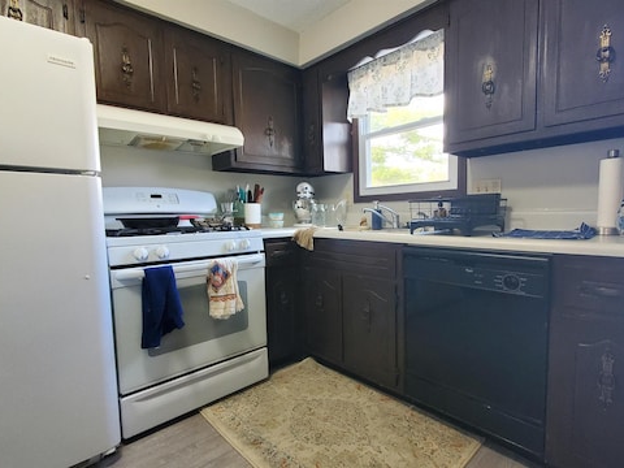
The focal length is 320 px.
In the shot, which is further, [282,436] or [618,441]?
[282,436]

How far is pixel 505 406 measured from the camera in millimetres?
1298

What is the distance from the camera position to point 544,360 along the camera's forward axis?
1184mm

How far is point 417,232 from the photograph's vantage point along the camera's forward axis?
6.18ft

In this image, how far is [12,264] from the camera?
121 centimetres

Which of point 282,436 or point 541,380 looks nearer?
point 541,380

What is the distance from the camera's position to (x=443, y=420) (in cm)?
157

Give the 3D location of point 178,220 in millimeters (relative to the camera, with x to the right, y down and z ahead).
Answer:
(-821, -87, 2086)

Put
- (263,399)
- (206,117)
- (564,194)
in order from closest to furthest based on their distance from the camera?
(564,194) → (263,399) → (206,117)

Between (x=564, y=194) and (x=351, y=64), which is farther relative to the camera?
(x=351, y=64)

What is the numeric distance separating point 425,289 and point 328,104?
1678 mm

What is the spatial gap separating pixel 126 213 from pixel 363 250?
4.56ft

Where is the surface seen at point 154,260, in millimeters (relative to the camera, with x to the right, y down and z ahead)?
(-744, 126, 1599)

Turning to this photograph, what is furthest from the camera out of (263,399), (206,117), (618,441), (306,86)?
(306,86)

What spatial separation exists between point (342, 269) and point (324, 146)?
1.05 m

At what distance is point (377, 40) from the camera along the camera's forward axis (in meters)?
2.09

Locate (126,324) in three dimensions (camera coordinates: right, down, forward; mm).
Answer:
(-829, 408, 1527)

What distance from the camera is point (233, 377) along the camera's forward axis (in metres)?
1.89

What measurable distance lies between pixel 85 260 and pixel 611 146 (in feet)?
7.68

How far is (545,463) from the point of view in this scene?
1.20m

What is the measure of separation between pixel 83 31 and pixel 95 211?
110cm

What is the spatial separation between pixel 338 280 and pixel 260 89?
1539 millimetres

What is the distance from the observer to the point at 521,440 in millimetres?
1250
